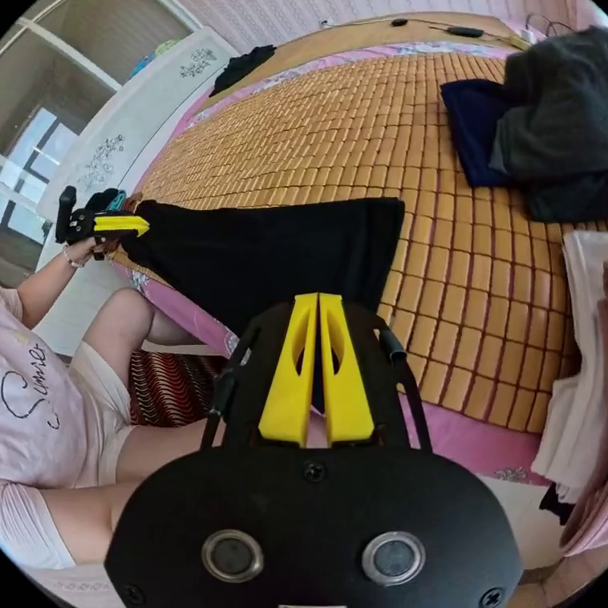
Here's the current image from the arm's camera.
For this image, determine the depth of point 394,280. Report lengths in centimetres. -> 23.5
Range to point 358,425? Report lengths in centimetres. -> 6.0
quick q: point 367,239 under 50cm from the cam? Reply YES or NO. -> YES
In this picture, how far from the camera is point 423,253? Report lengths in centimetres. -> 22.5
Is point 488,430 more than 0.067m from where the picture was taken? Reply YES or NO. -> YES
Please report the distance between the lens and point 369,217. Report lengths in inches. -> 10.4
